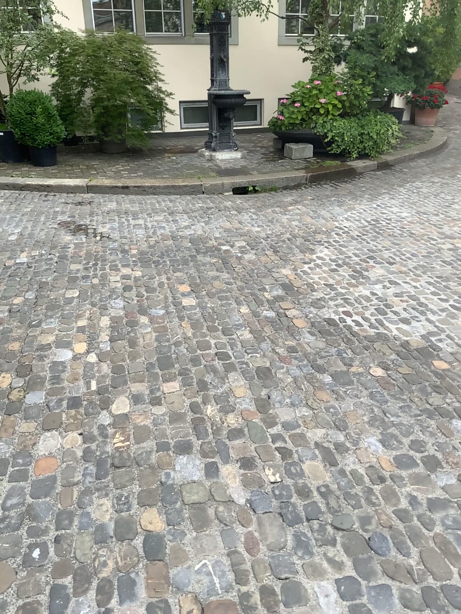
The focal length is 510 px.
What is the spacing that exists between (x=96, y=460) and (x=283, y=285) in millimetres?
2158

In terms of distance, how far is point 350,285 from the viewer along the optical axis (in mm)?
3914

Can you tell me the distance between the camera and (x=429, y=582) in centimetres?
167

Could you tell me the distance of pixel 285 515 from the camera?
1909 millimetres

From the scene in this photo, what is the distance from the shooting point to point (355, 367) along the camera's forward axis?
113 inches

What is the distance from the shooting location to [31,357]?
289cm

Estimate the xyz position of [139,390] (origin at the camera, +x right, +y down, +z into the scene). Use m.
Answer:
(-0.47, 0.47, 2.64)

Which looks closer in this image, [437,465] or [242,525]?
[242,525]

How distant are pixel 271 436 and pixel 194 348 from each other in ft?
2.95

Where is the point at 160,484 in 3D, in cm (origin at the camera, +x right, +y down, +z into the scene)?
(-27, 74, 205)

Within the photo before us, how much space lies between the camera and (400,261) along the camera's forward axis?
4.38 meters

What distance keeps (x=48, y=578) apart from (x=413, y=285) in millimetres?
3171

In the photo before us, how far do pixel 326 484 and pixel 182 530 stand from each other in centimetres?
61

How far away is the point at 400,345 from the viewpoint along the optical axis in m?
3.08

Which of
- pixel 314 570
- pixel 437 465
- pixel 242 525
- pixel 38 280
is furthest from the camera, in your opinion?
pixel 38 280

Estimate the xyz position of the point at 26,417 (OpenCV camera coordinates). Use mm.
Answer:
(-953, 550, 2396)

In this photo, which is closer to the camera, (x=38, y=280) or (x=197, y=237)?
(x=38, y=280)

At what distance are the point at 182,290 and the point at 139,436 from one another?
1651mm

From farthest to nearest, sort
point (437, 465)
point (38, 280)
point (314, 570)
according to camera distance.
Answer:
1. point (38, 280)
2. point (437, 465)
3. point (314, 570)

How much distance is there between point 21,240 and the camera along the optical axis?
4891 millimetres

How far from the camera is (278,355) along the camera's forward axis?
9.75ft

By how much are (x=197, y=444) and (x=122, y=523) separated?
0.50 meters

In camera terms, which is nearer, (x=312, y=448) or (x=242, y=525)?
(x=242, y=525)
